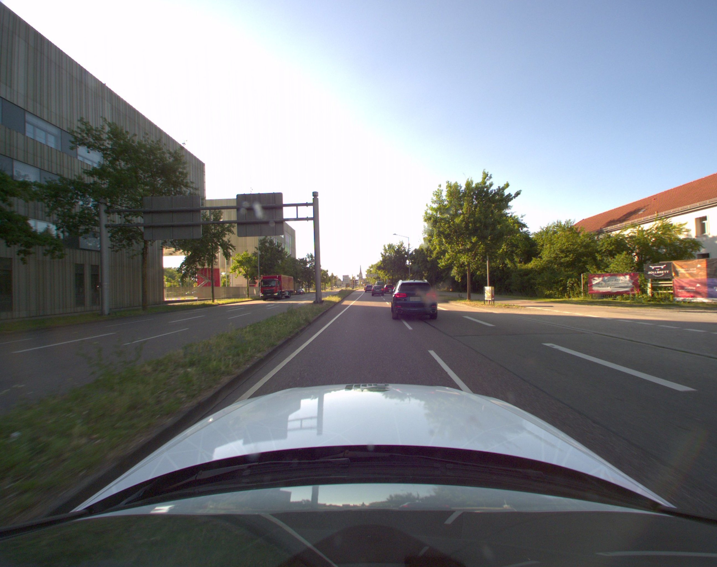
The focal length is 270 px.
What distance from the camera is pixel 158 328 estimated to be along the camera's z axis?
1152cm

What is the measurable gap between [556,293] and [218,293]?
154 ft

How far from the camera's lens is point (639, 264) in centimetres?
2136

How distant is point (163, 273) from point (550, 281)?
41.8 meters

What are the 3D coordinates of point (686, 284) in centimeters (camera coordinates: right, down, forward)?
(1972, 15, 1639)

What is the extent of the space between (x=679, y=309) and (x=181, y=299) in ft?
151

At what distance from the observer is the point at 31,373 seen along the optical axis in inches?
202

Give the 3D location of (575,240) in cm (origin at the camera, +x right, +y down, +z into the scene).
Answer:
(2041, -396, 2582)

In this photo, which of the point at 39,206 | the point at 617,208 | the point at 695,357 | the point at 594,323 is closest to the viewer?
the point at 695,357

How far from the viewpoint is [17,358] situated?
6814 mm

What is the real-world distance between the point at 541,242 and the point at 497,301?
11.7 metres

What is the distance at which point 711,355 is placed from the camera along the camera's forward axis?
555 centimetres

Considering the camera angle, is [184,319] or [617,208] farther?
[617,208]

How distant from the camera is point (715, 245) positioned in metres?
24.4

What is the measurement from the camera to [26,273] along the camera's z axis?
19.5 metres

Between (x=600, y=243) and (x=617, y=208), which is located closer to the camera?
(x=600, y=243)

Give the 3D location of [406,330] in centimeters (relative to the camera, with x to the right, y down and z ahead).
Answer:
(144, 162, 907)

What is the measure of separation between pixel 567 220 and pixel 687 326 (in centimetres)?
1970

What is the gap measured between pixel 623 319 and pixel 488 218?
10606 millimetres

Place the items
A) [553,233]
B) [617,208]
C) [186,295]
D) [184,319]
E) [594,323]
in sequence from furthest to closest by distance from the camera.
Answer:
1. [617,208]
2. [186,295]
3. [553,233]
4. [184,319]
5. [594,323]

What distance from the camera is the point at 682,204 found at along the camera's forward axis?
2859 centimetres

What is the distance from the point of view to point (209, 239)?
30.1 m

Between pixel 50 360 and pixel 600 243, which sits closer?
pixel 50 360
